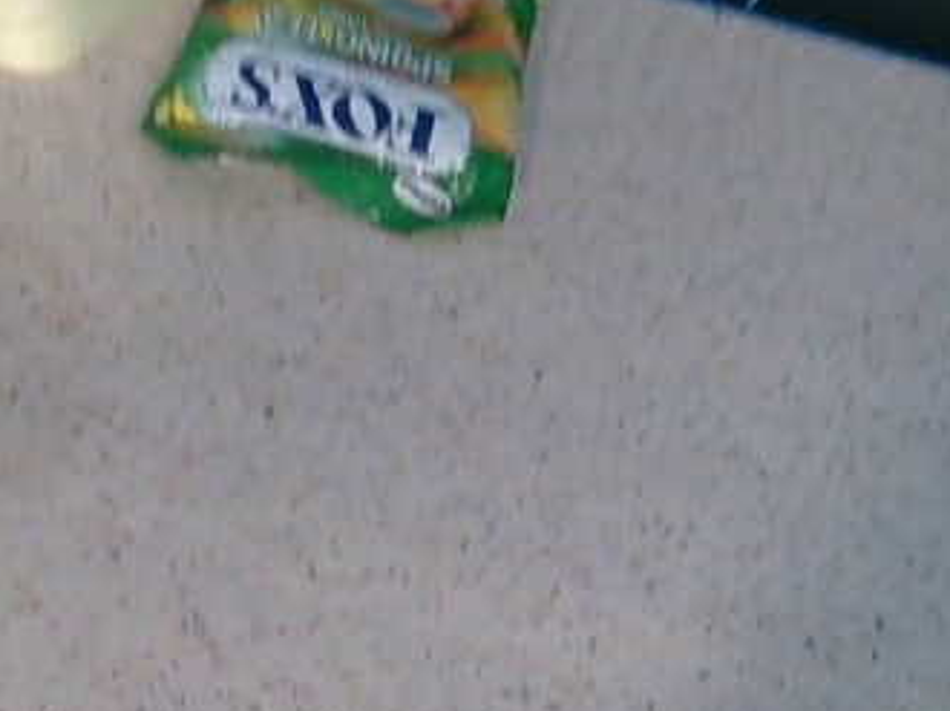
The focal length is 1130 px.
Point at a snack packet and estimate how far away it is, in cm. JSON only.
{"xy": [355, 53], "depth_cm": 40.3}
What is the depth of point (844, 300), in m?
0.418
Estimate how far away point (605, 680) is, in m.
0.344
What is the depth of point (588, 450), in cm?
37.6
